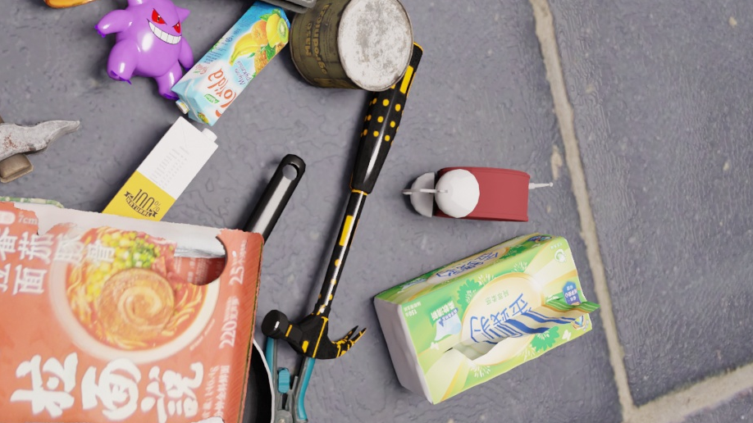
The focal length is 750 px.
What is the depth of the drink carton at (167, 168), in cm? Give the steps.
Edges: (205, 128), (133, 218)
True size parallel to the image plane ≈ 9.9 cm
Apparent size = √((205 − 133)² + (218 − 128)²) = 115 px
Distance = focal length × true size ÷ apparent size = 750 × 9.9 ÷ 115 = 64.6 cm
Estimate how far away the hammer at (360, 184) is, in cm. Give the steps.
Edges: (418, 44), (274, 340)
True size parallel to the image plane ≈ 31.3 cm
Apparent size = √((418 − 274)² + (340 − 44)²) = 329 px
Distance = focal length × true size ÷ apparent size = 750 × 31.3 ÷ 329 = 71.4 cm
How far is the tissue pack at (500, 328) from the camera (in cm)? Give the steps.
Edges: (390, 356), (577, 273)
True size parallel to the image plane ≈ 19.4 cm
Apparent size = √((577 − 390)² + (356 − 273)²) = 205 px
Distance = focal length × true size ÷ apparent size = 750 × 19.4 ÷ 205 = 71.0 cm
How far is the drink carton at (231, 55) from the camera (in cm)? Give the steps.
Edges: (281, 8), (185, 114)
True size parallel to the image plane ≈ 12.7 cm
Apparent size = √((281 − 185)² + (114 − 8)²) = 143 px
Distance = focal length × true size ÷ apparent size = 750 × 12.7 ÷ 143 = 66.6 cm
